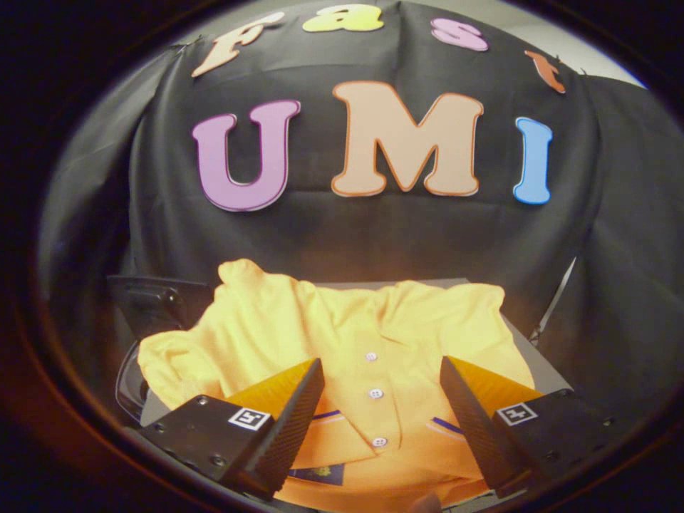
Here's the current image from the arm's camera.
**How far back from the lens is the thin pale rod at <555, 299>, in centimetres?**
59.8 centimetres

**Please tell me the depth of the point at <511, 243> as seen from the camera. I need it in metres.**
0.510 metres

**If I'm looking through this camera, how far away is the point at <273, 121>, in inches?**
16.4 inches

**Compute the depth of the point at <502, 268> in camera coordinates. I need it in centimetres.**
54.9 centimetres

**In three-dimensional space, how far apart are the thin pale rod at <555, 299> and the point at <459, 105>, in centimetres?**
84.4 centimetres

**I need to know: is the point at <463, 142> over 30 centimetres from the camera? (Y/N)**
Y

